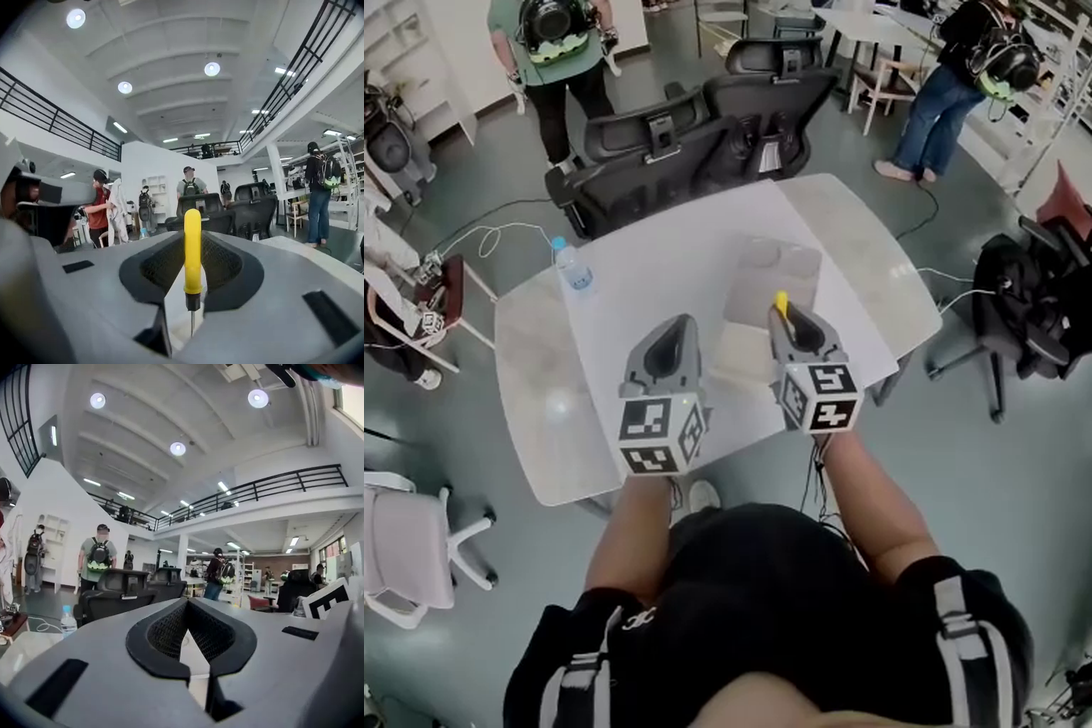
range to the point at (217, 95):
4.33m
greater camera distance (the point at (177, 116), the point at (157, 131)):
the point at (157, 131)
the point at (127, 196) distance to camera:
3.93m
the point at (211, 141) depth:
8.02m
estimated 3D distance, the point at (157, 131) to the point at (224, 93):
4.69m
the point at (224, 93) depth value:
4.17m
the point at (182, 104) z-depth:
4.91m
